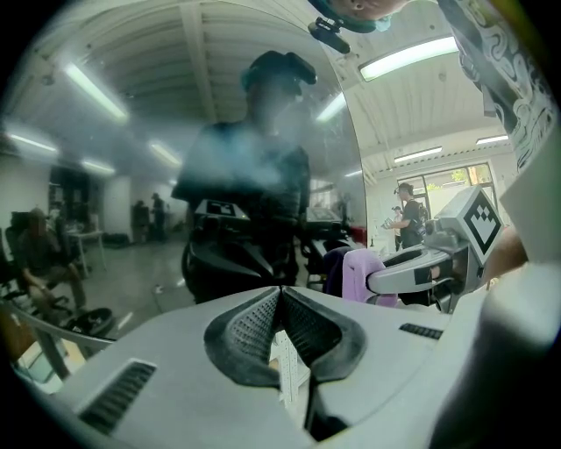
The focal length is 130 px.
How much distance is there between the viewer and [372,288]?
127 millimetres

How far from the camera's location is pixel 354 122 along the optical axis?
200.2 cm

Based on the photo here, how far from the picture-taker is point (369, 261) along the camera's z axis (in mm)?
138

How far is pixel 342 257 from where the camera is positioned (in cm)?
15.0

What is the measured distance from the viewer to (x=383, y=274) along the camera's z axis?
0.401 ft

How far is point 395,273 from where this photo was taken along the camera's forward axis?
112 millimetres

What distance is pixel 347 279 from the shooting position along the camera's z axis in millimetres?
139

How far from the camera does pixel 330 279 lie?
0.489 ft
